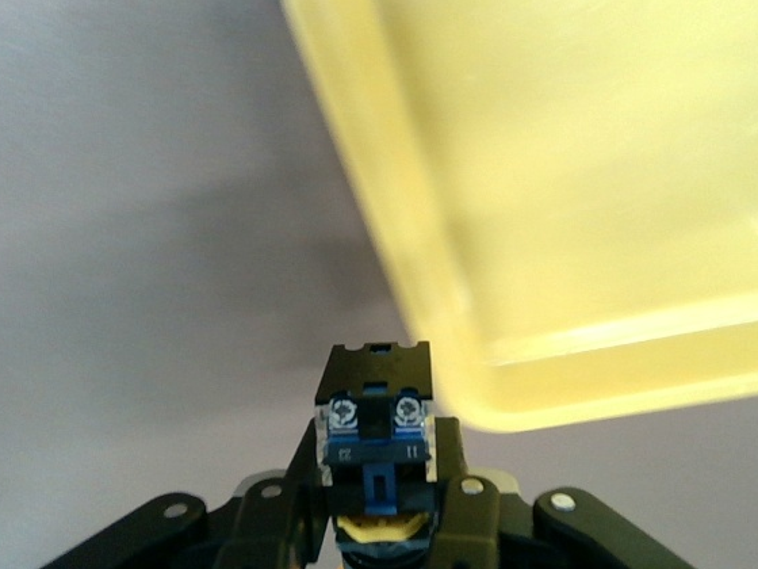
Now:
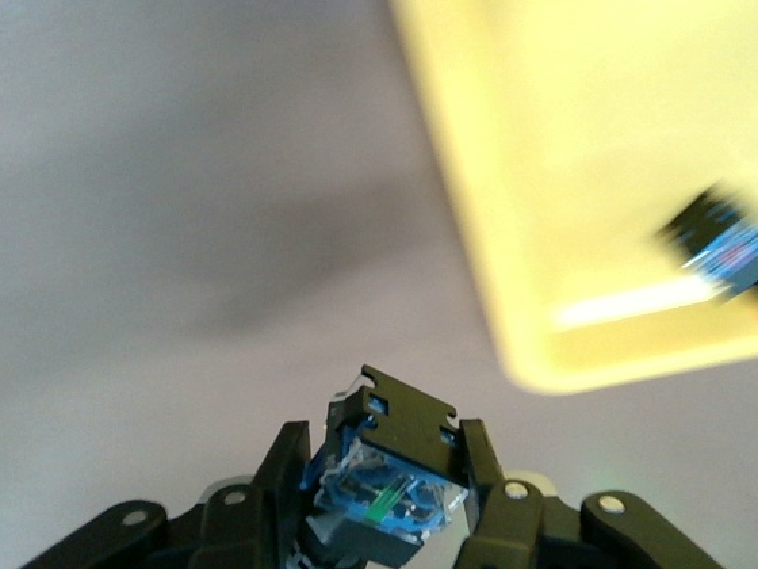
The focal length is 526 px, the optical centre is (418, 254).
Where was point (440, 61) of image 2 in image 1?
[323, 79]
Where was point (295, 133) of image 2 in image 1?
[203, 149]
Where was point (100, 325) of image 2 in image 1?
[24, 336]
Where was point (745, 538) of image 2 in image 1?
out of view
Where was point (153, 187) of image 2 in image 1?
[69, 197]
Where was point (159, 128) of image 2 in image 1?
[72, 138]
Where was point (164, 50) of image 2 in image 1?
[73, 63]
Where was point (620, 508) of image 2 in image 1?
on the gripper
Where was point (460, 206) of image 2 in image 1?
[371, 232]
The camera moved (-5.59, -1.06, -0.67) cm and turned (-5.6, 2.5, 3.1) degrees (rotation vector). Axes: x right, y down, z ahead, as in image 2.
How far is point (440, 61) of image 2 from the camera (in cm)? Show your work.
Match in image 1: (323, 79)
Lens distortion: small
Without the rotation = (323, 79) rotated by (5.6, -2.5, -3.1) degrees = (284, 24)
Disparity in x = 284 − 440 = -156 px
Pixels from centre = 284 − 418 = -134 px
Depth = (focal length × move right − pixels from centre × move ahead) / disparity = (526 × (-5.59) − (-134) × (-0.67)) / (-156) = (-2940.34 − 89.78) / (-156) = -3030.12 / (-156) = 19.4 cm
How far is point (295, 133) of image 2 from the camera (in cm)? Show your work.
Match in image 1: (203, 149)
Lens distortion: small
Without the rotation = (203, 149) rotated by (5.6, -2.5, -3.1) degrees = (163, 105)
Disparity in x = 163 − 295 = -132 px
Pixels from centre = 163 − 418 = -255 px
Depth = (focal length × move right − pixels from centre × move ahead) / disparity = (526 × (-5.59) − (-255) × (-0.67)) / (-132) = (-2940.34 − 170.85) / (-132) = -3111.19 / (-132) = 23.6 cm
